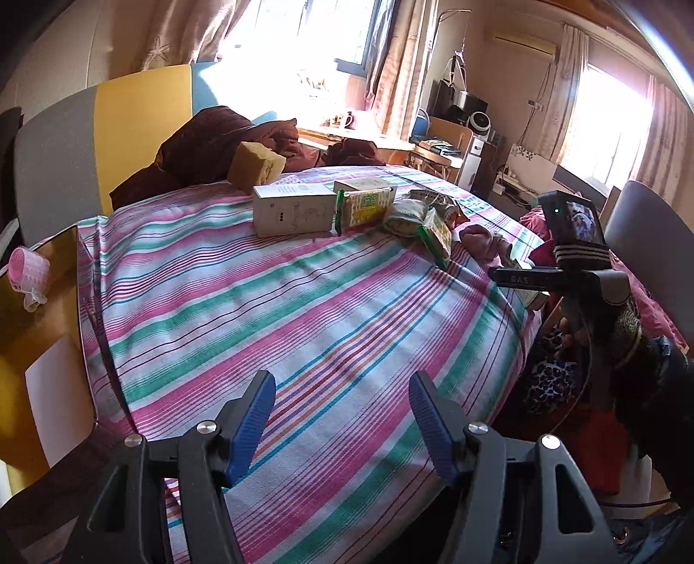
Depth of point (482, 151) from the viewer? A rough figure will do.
It's about 2083 millimeters away.
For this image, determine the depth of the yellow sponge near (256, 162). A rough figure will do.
Depth: 360 millimeters.
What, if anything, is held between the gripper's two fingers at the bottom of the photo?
Nothing, the fingers are open and empty.
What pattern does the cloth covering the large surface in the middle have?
It has stripes in pink, green, blue and white.
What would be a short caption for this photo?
Open gripper facing a bed with assorted items
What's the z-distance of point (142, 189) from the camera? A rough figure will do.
Close to 388 millimeters.
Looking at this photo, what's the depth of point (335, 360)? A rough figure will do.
It's about 184 millimeters away.
